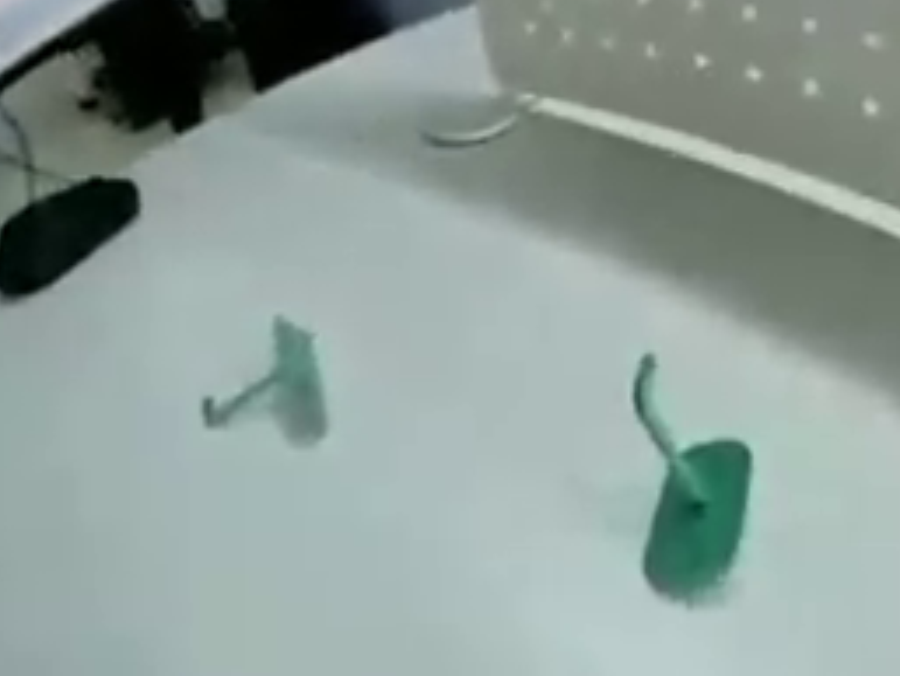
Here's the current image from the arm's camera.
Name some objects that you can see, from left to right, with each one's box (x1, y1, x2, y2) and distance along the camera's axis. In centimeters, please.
1. green metal hook: [200, 319, 329, 448]; 24.5 cm
2. green metal hook: [630, 354, 753, 599]; 16.7 cm

